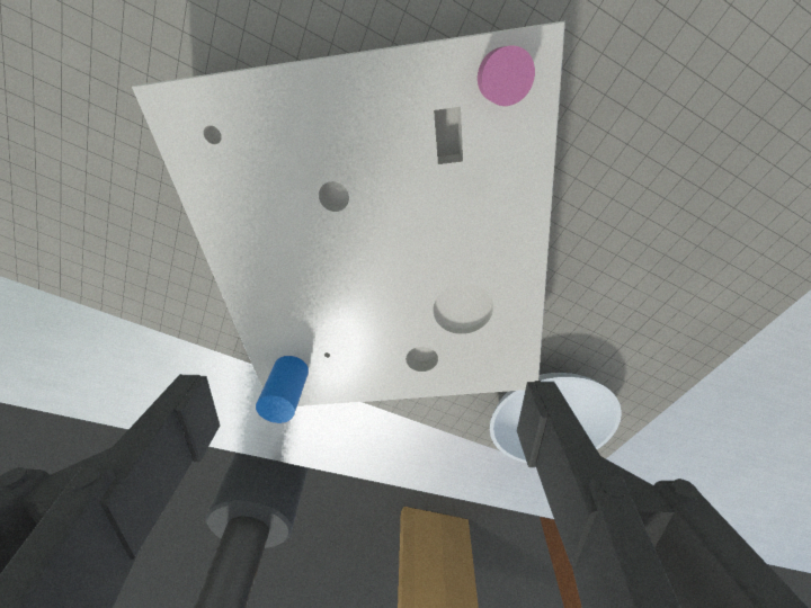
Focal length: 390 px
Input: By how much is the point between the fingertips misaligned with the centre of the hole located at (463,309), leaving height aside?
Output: roughly 2 in
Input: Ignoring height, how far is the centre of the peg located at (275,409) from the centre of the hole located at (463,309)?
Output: roughly 4 in
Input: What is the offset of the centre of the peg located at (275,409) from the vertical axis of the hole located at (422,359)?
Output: roughly 3 in
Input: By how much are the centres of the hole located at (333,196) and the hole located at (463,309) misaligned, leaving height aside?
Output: roughly 4 in
